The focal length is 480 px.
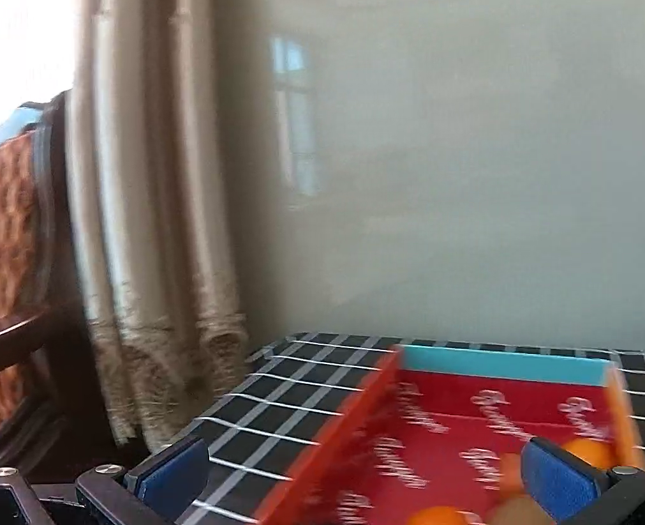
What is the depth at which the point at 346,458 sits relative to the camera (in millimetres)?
271

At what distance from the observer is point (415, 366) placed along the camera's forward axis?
14.36 inches

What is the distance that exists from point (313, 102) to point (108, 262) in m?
0.323

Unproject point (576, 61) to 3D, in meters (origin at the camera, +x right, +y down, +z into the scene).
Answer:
(0.273, -0.235, 0.446)

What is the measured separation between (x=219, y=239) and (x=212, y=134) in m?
0.135

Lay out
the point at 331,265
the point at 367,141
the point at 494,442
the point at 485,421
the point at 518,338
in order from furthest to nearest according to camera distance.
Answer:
the point at 331,265 → the point at 367,141 → the point at 518,338 → the point at 485,421 → the point at 494,442

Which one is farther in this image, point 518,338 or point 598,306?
point 518,338

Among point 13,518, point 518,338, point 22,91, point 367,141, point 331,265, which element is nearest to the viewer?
point 13,518

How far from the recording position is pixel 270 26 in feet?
1.941

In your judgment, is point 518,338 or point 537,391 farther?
point 518,338

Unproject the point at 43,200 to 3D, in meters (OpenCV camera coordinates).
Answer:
(-0.424, -0.105, 0.633)

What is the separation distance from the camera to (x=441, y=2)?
0.496 m

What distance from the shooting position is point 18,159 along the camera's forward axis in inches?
25.83

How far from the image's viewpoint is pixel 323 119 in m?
0.585

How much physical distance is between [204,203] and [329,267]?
18.0cm

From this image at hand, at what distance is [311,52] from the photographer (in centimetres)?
57.5

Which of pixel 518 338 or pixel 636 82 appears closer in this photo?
pixel 636 82

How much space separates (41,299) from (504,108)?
0.668 metres

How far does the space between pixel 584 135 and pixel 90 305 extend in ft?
2.043

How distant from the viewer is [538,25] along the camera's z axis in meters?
0.455

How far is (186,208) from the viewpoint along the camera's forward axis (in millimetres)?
591

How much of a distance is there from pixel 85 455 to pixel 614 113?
84.5 centimetres

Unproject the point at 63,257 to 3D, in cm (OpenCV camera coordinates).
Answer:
(-38.5, -1.9, 63.6)
